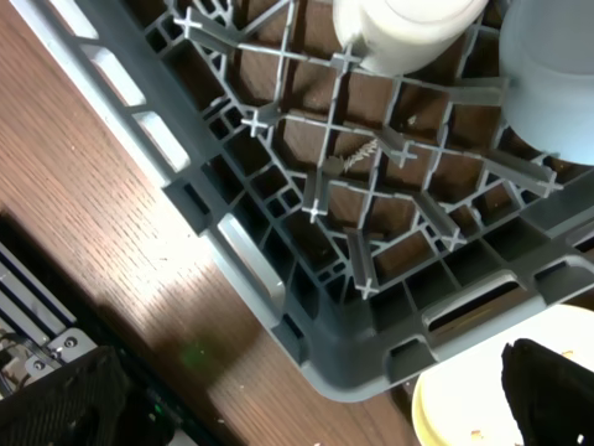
Which one is closer to the lens, the point at (133, 124) or the point at (145, 337), in this image?
Options: the point at (145, 337) | the point at (133, 124)
the point at (133, 124)
Estimate the distance that separates the point at (331, 228) and the point at (420, 182).
Options: 7.1 cm | 4.9 cm | 10.2 cm
7.1 cm
Of the two, the point at (420, 182) and the point at (110, 286), which is closest to the camera?
Options: the point at (110, 286) | the point at (420, 182)
the point at (420, 182)
how far away is the point at (331, 228) from the camera in this shot
Options: 29.4 cm | 19.9 cm
29.4 cm
Say the depth of the point at (193, 140).
Options: 16.9 cm | 8.0 cm | 11.6 cm | 24.5 cm
24.5 cm
Camera-to-point at (358, 383) range?
Options: 12.2 cm | 45.3 cm | 23.5 cm | 6.3 cm
23.5 cm
